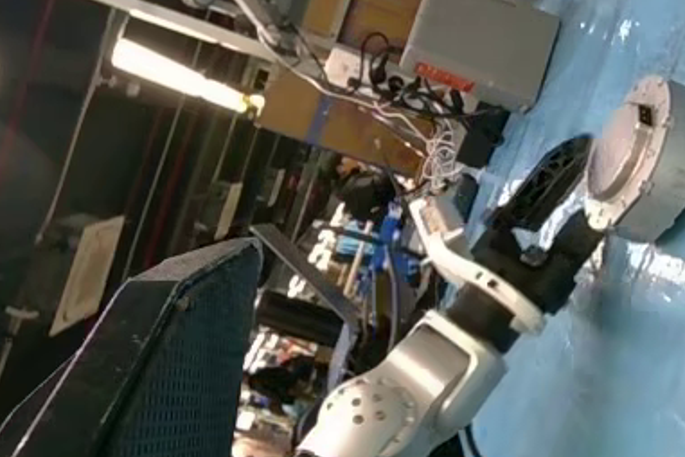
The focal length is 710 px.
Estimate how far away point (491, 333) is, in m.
0.42
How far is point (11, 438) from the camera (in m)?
0.06
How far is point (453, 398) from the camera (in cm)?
39.6
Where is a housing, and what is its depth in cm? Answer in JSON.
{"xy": [646, 152], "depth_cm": 36.7}
